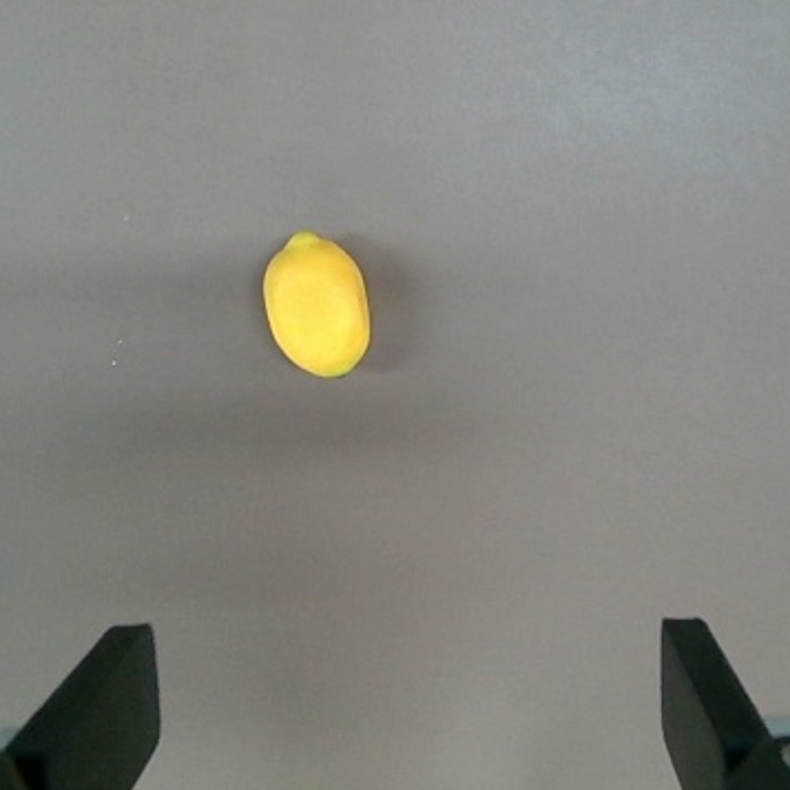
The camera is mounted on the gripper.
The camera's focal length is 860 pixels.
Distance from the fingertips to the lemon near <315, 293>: thirty-six centimetres.
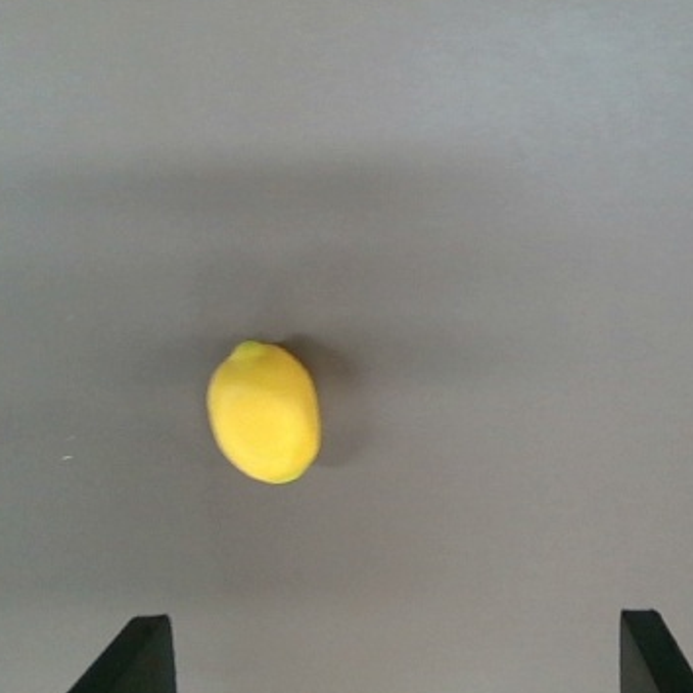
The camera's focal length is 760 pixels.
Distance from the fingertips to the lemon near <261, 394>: thirty centimetres.
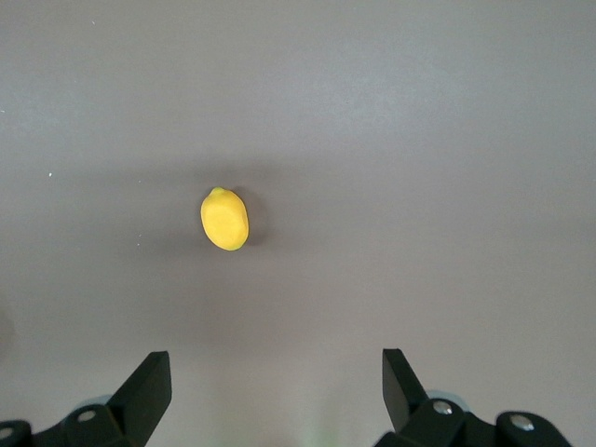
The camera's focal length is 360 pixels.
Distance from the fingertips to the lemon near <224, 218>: thirty-four centimetres.
